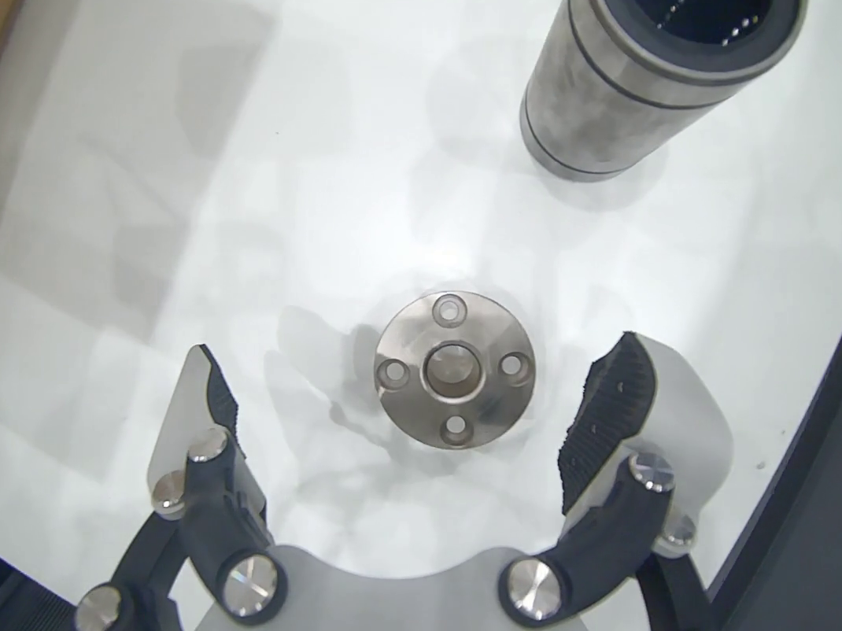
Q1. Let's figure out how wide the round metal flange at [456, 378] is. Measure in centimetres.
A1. 5.6 centimetres.

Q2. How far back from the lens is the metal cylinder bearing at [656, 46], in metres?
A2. 0.073 metres.

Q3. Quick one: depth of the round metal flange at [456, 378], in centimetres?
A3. 12.9 centimetres.

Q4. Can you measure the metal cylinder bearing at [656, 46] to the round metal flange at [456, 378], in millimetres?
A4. 101 millimetres.

